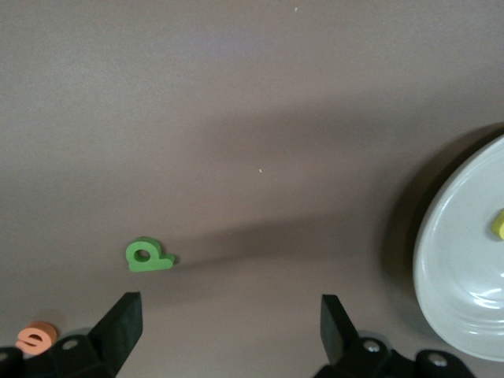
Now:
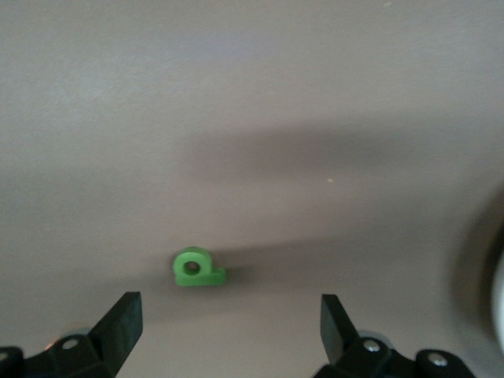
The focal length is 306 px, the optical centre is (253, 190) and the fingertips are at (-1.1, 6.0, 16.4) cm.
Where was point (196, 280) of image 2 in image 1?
[147, 266]
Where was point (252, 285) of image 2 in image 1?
[201, 267]
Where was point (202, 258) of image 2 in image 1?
[151, 246]
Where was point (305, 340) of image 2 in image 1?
[257, 313]
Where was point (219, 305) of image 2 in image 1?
[172, 287]
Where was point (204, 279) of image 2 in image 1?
[154, 265]
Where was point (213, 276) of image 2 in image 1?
[162, 261]
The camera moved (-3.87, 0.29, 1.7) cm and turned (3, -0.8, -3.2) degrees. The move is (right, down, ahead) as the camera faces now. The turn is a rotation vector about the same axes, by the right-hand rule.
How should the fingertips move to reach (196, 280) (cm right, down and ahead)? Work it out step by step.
Same point in image 1: (147, 266)
Lens distortion: small
With the camera's turn undone = (147, 266) rotated by (-3, 0.8, 3.2) degrees = (146, 277)
Disparity in x = 146 - 196 = -50 px
Pixels from centre = 146 - 253 = -107 px
Depth = (focal length × move right - pixels from centre × move ahead) / disparity = (306 × (-3.87) - (-107) × 1.7) / (-50) = (-1184.22 - (-181.9)) / (-50) = -1002.32 / (-50) = 20.0 cm
Right of the camera = (x - centre x) × depth / focal length = (196 - 253) × 20.0 / 306 = -3.7 cm
Down from the camera = (y - centre y) × depth / focal length = (280 - 190) × 20.0 / 306 = 5.9 cm
From the fingertips = (right, down, depth) - fingertips = (-3.7, 5.9, 20.0) - (-1.1, 6.0, 16.4) = (-2.6, -0.1, 3.6) cm
Between the fingers? no
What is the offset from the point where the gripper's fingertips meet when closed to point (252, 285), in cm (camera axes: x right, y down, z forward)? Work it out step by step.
Same point in image 1: (201, 267)
Lens distortion: small
With the camera's turn undone = (201, 267) rotated by (-3, 0.8, 3.2) degrees = (200, 281)
Disparity in x = 200 - 252 = -52 px
Pixels from centre = 200 - 253 = -53 px
Depth = (focal length × move right - pixels from centre × move ahead) / disparity = (306 × (-3.87) - (-53) × 1.7) / (-52) = (-1184.22 - (-90.1)) / (-52) = -1094.12 / (-52) = 21.0 cm
Right of the camera = (x - centre x) × depth / focal length = (252 - 253) × 21.0 / 306 = -0.1 cm
Down from the camera = (y - centre y) × depth / focal length = (285 - 190) × 21.0 / 306 = 6.5 cm
From the fingertips = (right, down, depth) - fingertips = (-0.1, 6.5, 21.0) - (-1.1, 6.0, 16.4) = (1.0, 0.5, 4.6) cm
Between the fingers? no
